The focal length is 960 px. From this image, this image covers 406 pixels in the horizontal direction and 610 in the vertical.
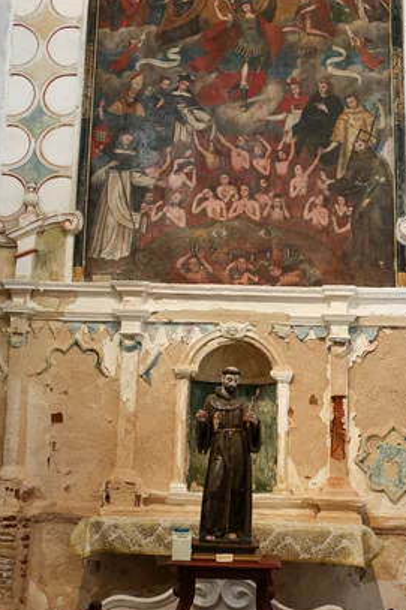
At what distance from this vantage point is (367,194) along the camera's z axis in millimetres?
9400

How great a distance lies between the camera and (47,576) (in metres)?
8.82

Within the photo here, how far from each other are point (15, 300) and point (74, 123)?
1948 millimetres

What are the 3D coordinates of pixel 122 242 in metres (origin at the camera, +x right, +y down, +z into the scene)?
(-0.80, -0.62, 9.49)

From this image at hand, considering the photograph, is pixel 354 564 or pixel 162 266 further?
pixel 162 266

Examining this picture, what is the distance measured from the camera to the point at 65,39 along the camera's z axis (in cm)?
996

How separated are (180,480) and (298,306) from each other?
77.4 inches

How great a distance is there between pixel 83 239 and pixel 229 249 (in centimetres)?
146

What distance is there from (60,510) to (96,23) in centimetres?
496

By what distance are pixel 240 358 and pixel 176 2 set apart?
3798 millimetres

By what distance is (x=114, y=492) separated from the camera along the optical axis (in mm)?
8711

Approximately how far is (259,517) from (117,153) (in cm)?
386

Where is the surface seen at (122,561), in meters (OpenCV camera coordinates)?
(-0.73, 2.30, 8.68)

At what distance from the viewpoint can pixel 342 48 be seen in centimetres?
972

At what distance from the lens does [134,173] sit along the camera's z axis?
31.6 feet

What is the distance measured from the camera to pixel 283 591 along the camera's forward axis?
843cm

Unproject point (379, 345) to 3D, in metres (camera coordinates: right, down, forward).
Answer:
(1.66, 0.38, 8.98)

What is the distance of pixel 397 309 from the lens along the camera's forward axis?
904 centimetres

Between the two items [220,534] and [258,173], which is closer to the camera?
[220,534]

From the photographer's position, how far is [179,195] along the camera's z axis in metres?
9.54

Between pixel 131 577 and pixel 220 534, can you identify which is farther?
pixel 131 577
